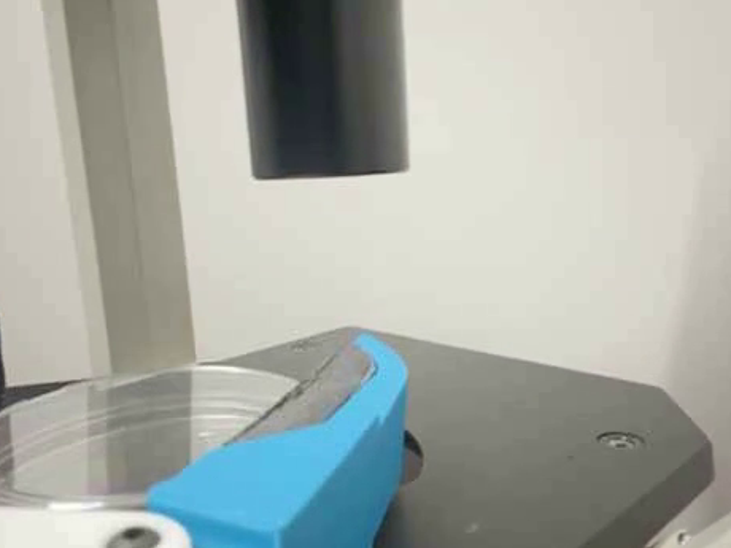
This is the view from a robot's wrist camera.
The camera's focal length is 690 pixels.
range the surface at (145, 111) to the surface at (124, 191) (cm) ... 3.3
the surface at (112, 154) depth (from camera) (cm) ... 28.3
distance from the surface at (112, 154) to the surface at (80, 51) (cm) ... 3.9
the surface at (124, 191) z-depth (cm) ... 28.7
the surface at (80, 51) distance from lens (cm) ... 27.2
lens-to-surface at (113, 142) distance (cm) ... 28.2
